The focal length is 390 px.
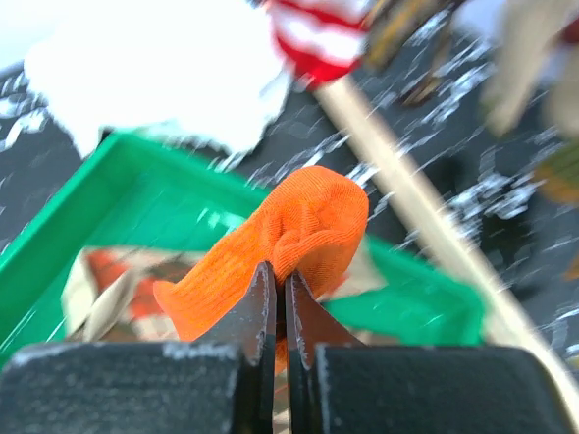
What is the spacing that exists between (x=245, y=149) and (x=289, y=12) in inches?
8.21

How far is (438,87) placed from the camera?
515 millimetres

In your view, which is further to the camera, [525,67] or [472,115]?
[472,115]

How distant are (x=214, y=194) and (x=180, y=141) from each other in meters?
0.105

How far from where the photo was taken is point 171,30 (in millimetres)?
404

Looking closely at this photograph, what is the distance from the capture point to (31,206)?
0.398m

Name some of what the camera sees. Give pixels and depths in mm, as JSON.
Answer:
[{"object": "red-and-white striped sock", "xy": [322, 28], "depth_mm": 236}, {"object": "plain orange sock", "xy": [297, 229], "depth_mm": 136}, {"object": "white cloth", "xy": [166, 68], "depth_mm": 392}]

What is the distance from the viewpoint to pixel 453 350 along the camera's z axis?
34 mm

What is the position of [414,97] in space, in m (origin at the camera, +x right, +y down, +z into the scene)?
(0.163, -0.155, 0.503)

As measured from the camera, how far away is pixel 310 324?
9.0cm

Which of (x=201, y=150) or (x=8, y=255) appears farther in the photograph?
(x=201, y=150)

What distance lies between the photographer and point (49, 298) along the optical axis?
0.348 m

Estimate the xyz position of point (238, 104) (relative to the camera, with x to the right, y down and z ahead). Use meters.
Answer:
(-0.055, -0.121, 0.419)

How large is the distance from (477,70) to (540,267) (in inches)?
11.48

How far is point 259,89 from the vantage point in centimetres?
44.0

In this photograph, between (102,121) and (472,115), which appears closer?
(102,121)

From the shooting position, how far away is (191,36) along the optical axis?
40.7 cm

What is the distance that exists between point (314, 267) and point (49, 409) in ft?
0.357
